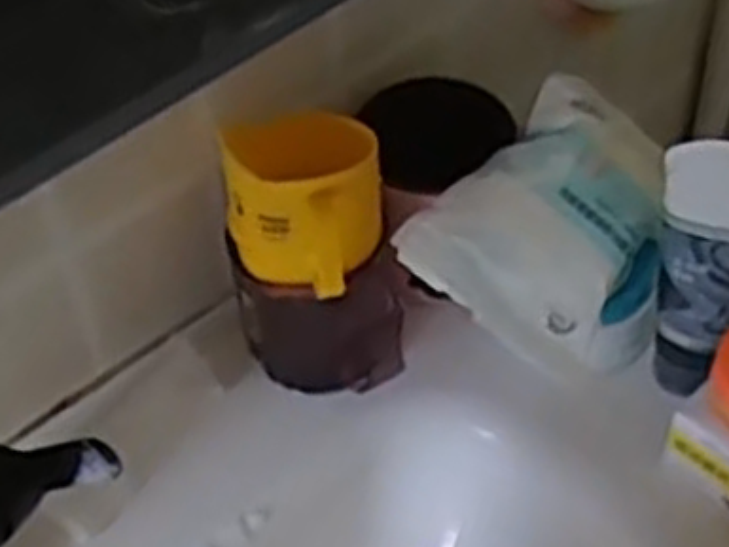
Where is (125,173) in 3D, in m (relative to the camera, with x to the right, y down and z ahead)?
(-0.120, -0.051, 0.660)

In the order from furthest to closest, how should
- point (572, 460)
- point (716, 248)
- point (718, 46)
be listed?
point (718, 46) > point (572, 460) > point (716, 248)

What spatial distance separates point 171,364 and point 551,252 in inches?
8.29

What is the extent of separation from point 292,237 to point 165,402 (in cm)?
13.4

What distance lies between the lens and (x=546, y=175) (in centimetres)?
64.9

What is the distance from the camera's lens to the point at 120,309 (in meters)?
0.694

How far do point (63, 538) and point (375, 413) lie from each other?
0.572 feet

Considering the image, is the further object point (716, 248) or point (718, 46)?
point (718, 46)

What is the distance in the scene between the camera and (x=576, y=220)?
2.134 ft

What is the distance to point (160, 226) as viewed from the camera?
2.282 feet

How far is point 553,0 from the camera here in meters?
0.797

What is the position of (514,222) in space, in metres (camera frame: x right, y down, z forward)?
(0.074, -0.025, 0.647)

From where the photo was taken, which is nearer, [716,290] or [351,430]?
[716,290]

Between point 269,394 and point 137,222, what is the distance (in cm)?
11.9

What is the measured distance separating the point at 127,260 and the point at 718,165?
0.301m

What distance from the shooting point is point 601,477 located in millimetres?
688

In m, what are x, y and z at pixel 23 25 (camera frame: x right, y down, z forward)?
(-0.130, -0.095, 0.501)

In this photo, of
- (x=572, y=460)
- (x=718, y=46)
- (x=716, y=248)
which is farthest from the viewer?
(x=718, y=46)

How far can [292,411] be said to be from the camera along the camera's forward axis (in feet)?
2.343

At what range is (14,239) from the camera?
2.039 ft

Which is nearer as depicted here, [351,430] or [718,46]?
[351,430]

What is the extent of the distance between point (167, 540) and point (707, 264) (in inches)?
11.76

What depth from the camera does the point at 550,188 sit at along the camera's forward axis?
0.649 meters
